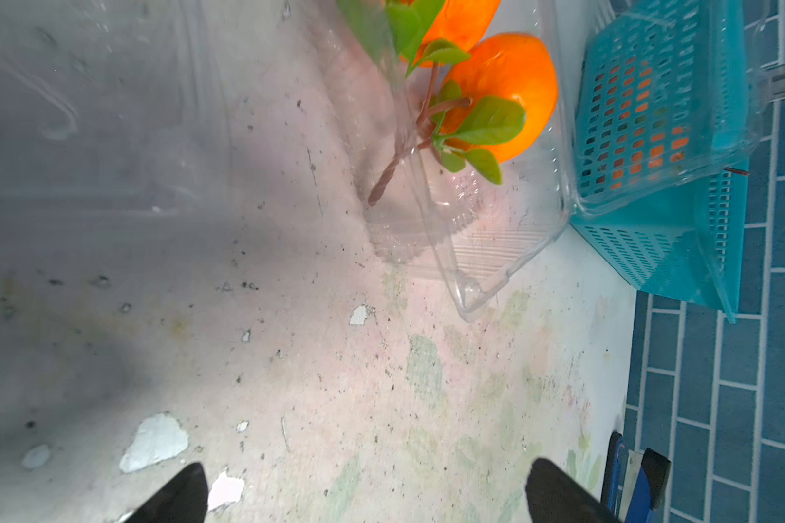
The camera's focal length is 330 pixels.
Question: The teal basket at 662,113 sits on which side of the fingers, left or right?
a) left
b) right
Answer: b

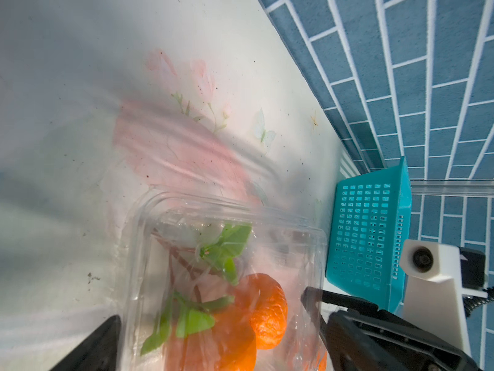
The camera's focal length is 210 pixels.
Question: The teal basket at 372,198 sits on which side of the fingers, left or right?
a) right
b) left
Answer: a

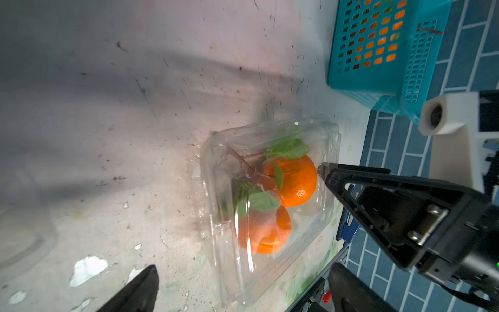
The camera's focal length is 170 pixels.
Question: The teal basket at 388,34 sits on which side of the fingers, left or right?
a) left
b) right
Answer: b

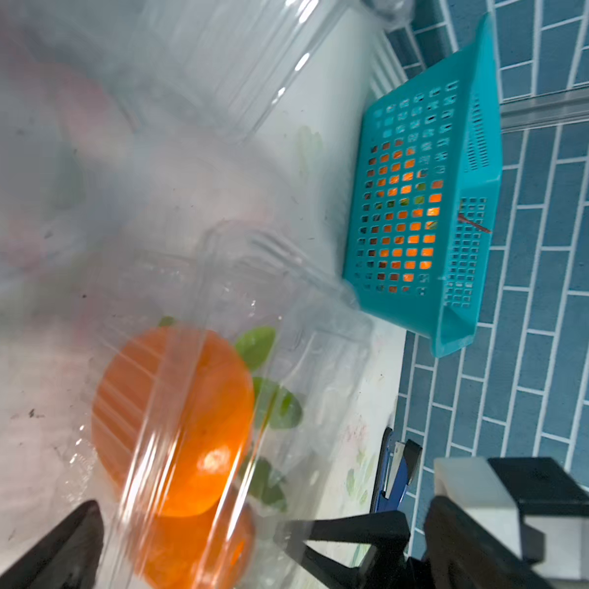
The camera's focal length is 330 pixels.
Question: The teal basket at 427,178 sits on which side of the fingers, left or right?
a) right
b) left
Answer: a

